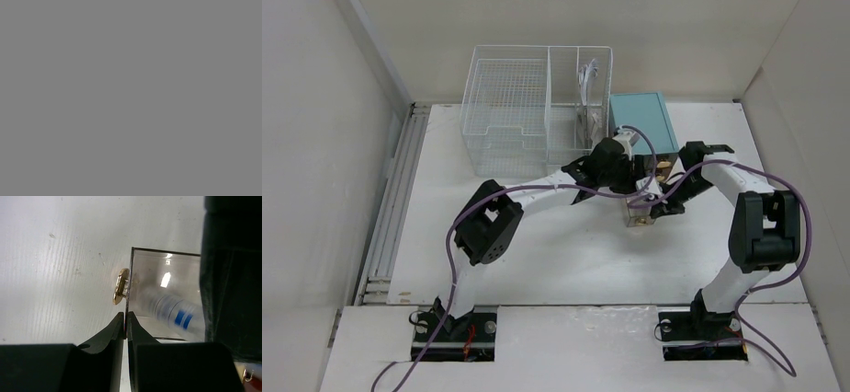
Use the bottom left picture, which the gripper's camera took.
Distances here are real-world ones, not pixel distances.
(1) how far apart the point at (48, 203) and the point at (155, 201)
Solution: 12.4 cm
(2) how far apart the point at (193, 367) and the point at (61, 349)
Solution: 3.1 cm
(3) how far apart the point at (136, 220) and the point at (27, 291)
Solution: 16.1 cm
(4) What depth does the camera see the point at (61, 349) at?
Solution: 4.0 cm
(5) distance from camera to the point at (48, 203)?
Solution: 18.6 cm
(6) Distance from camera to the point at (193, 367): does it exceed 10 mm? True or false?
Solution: true
